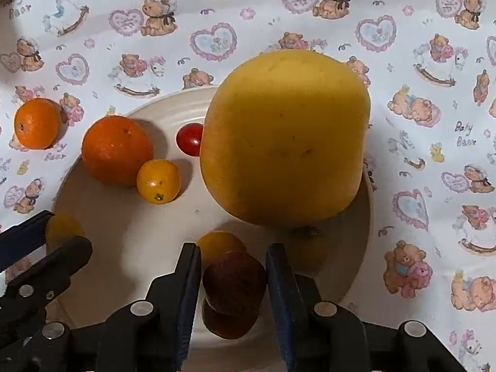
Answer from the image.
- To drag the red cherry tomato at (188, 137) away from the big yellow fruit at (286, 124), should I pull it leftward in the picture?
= yes
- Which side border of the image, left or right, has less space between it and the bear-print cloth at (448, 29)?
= right
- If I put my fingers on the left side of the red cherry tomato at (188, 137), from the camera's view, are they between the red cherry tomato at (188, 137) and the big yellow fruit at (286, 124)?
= no
